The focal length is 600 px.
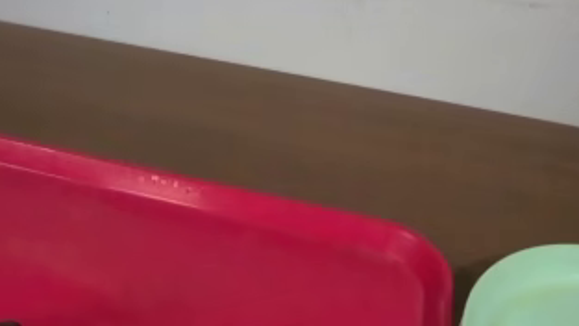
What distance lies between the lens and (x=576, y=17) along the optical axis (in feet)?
1.792

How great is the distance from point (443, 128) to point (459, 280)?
0.215 metres

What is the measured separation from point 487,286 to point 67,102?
0.384m

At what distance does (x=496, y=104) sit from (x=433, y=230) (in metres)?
0.242

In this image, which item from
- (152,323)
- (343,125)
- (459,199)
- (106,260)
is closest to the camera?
(152,323)

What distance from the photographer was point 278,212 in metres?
0.406

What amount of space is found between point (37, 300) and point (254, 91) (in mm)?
314

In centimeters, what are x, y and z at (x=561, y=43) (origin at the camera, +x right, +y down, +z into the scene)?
(26.3, -11.5, 56.2)

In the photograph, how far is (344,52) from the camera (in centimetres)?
61.8

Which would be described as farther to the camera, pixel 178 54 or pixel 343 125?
pixel 178 54

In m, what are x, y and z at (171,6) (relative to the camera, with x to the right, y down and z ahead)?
(-0.125, -0.167, 0.639)

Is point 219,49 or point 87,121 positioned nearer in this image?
point 87,121

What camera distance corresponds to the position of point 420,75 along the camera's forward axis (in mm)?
611

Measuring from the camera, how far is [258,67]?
0.650 meters

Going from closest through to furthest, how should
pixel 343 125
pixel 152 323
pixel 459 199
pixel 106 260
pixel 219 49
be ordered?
pixel 152 323 → pixel 106 260 → pixel 459 199 → pixel 343 125 → pixel 219 49

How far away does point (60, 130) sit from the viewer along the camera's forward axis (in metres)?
0.491

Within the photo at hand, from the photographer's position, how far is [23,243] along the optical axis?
0.371 m

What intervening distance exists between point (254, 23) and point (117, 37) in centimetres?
16.2

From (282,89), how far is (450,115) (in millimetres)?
170

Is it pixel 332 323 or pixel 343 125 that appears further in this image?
pixel 343 125

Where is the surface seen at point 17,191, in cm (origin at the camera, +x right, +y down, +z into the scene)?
(-18.3, 1.9, 41.4)

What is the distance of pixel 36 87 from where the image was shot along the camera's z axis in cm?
55.2

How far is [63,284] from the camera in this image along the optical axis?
345 millimetres
